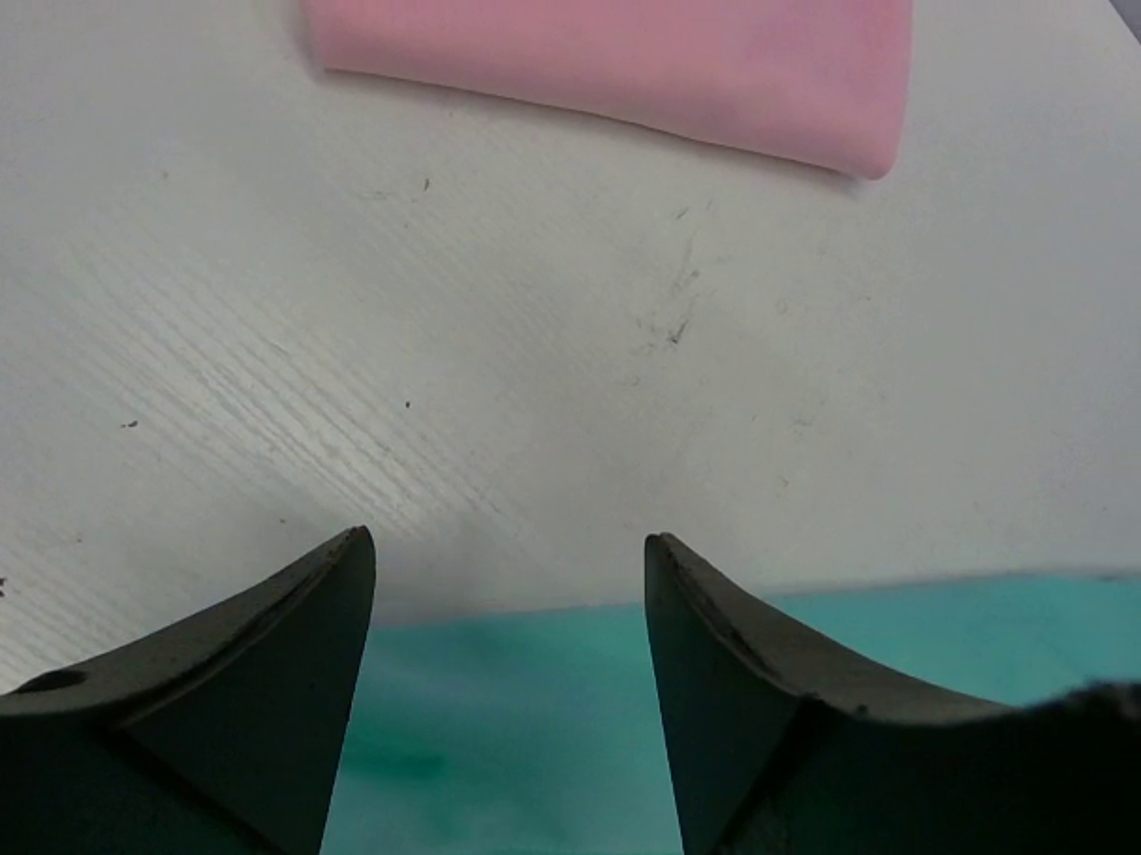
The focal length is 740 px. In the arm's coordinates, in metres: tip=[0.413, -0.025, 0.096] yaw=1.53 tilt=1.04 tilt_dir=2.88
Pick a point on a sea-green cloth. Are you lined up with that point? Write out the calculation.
Sea-green cloth: at (504, 771)
Where the gripper would land if it went straight down: (429, 541)
Offset right in the picture ≈ 0.023 m
Offset up in the picture ≈ -0.067 m
Picture right, in the arm's axes = (cos(yaw), sin(yaw)) = (cos(1.53), sin(1.53)) = (0.041, 0.999)
Picture up, in the arm's axes = (-sin(yaw), cos(yaw)) = (-0.999, 0.041)
Move = offset right * picture right + offset up * picture up = 0.023 * (0.041, 0.999) + (-0.067) * (-0.999, 0.041) = (0.068, 0.020) m
New position = tip + move = (0.413, -0.025) + (0.068, 0.020) = (0.481, -0.005) m
Length of the move = sqrt(0.068^2 + 0.020^2) = 0.071 m
Lined up (within 0.02 m)? 0.071 >= 0.02, so no
